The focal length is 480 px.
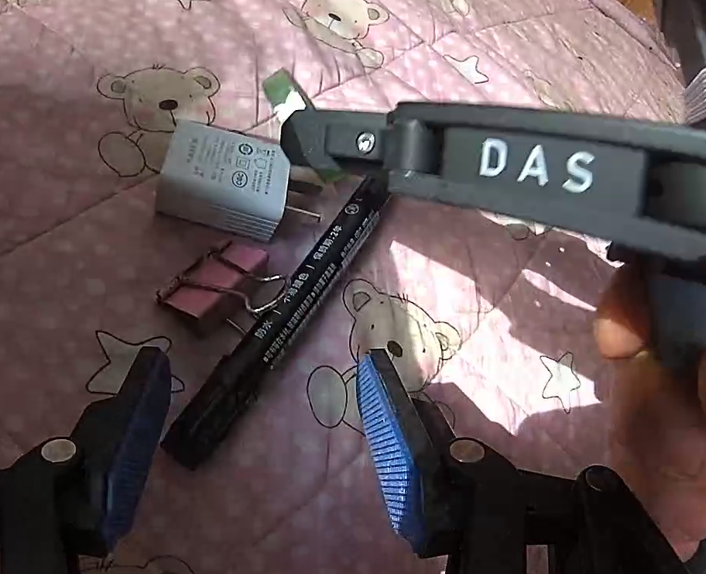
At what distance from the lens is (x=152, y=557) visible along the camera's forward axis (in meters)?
0.111

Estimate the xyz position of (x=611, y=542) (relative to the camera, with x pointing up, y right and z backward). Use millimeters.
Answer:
(-42, 45, -62)

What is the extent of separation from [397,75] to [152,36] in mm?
128

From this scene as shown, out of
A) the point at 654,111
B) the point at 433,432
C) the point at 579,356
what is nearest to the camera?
the point at 433,432

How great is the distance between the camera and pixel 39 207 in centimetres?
13.2

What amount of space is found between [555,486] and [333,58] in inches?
8.37

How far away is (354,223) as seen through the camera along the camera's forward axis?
0.170m

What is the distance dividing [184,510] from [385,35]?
25.3 cm

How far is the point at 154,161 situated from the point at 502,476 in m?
0.150

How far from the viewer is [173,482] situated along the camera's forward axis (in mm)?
122

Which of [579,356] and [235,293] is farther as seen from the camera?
[579,356]

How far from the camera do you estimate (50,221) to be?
132 mm

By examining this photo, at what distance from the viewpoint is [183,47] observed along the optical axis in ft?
0.602

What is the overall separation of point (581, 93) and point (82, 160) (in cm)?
36.4

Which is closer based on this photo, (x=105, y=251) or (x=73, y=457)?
(x=73, y=457)

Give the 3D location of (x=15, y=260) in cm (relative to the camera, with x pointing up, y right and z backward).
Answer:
(0.6, -10.5, -12.3)

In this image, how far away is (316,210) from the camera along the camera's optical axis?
17.9 centimetres

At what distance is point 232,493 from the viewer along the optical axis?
0.129m

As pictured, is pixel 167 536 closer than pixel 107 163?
Yes

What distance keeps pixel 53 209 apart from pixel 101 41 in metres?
0.089

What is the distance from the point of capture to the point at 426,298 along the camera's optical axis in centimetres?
18.6

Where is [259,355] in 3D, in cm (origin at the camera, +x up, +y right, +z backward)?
(-2.1, -2.7, -13.9)

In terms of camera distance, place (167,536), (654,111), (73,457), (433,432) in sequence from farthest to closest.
1. (654,111)
2. (167,536)
3. (433,432)
4. (73,457)
